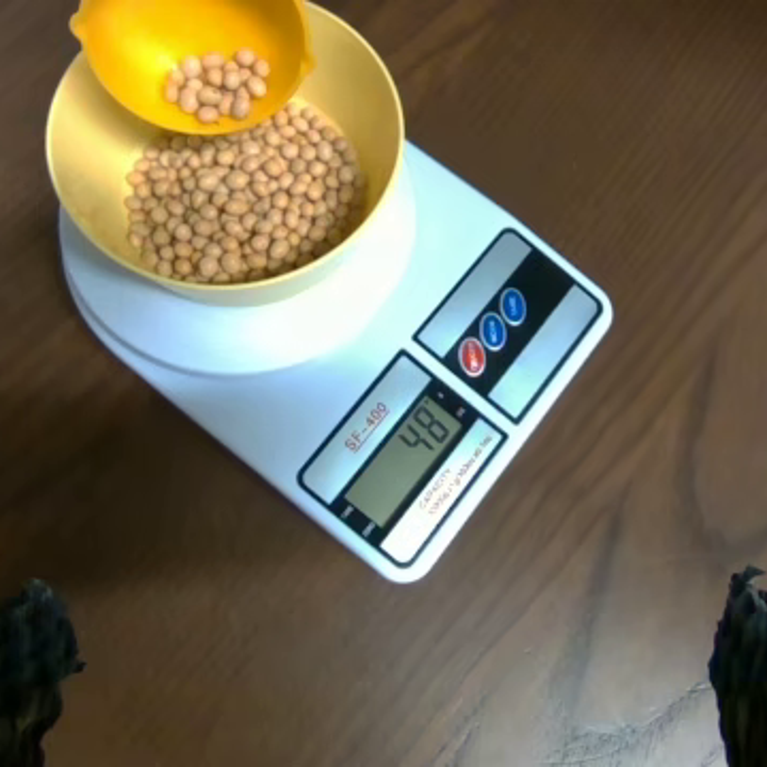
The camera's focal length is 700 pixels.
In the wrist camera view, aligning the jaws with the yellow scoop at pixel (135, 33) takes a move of 0.093 m left and 0.077 m up.
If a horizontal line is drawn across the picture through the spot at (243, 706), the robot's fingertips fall above it.
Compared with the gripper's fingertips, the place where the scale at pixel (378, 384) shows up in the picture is higher.
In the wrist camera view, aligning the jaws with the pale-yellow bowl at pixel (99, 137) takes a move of 0.109 m left and 0.043 m up.
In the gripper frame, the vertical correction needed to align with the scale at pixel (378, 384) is 0.049 m down.
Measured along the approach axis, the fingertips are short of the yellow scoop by 0.203 m.
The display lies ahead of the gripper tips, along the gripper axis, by 0.166 m.
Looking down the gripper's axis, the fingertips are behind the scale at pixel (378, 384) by 0.176 m.
